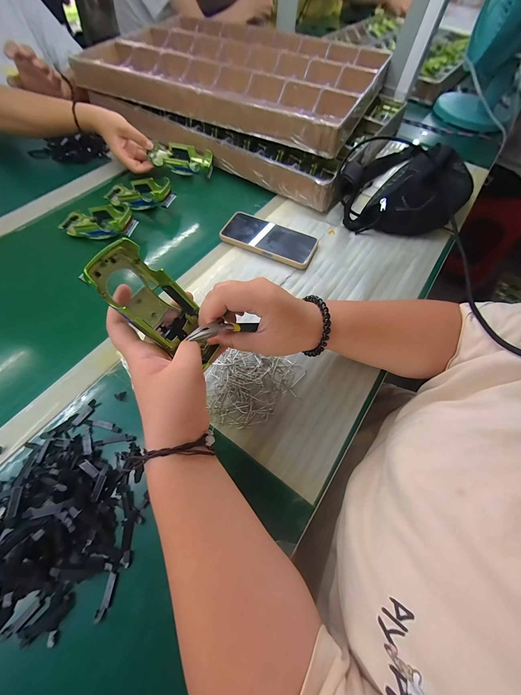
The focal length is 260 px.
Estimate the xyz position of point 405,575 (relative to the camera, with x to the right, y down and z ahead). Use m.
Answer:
(0.104, 0.164, 0.188)

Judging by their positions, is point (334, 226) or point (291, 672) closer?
point (291, 672)

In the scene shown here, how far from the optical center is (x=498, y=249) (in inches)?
55.32

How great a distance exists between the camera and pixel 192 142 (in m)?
0.563

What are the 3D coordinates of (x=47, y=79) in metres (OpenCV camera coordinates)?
(-0.451, -0.566, 0.552)

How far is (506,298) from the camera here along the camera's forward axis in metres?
1.038

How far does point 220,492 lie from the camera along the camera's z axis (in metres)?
0.226

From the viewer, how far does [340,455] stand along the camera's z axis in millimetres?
307

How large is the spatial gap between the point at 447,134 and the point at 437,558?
3.195ft

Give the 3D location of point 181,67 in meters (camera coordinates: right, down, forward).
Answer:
(-0.193, -0.681, 0.635)

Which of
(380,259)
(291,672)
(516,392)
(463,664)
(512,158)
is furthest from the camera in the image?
(512,158)

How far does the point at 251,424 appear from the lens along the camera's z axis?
12.50 inches

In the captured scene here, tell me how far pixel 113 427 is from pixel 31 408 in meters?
0.106

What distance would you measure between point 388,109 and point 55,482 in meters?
1.005

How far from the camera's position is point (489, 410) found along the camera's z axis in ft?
0.758

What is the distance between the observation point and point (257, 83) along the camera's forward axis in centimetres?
58.6

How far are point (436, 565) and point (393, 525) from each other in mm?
44

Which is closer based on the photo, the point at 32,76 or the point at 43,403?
the point at 43,403

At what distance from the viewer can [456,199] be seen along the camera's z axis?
491 mm

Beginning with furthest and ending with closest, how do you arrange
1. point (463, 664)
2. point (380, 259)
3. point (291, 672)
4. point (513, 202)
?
point (513, 202) → point (380, 259) → point (291, 672) → point (463, 664)

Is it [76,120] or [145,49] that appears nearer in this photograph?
[76,120]

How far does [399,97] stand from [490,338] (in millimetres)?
766

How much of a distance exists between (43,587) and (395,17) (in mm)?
1991
